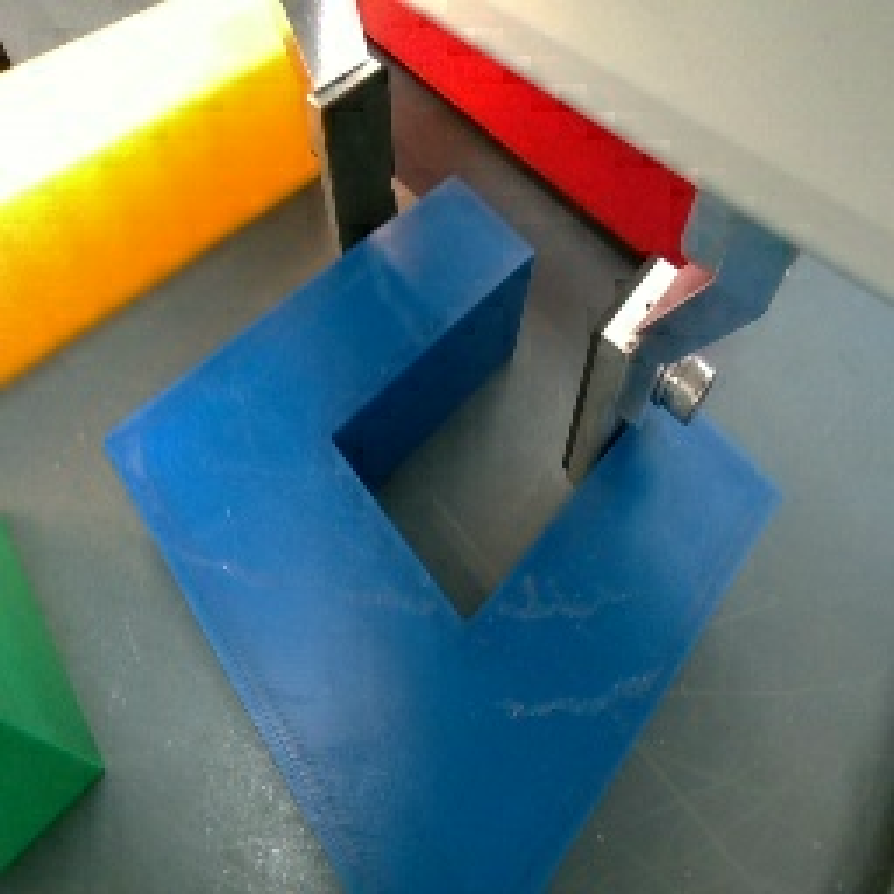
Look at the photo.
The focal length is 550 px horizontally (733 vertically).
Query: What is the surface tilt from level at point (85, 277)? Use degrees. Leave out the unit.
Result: 90
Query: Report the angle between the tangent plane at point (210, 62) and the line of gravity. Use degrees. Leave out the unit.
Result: 89
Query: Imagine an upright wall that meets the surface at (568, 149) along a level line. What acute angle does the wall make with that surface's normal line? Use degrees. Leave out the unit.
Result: 90
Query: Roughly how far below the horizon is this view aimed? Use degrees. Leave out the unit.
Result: 57
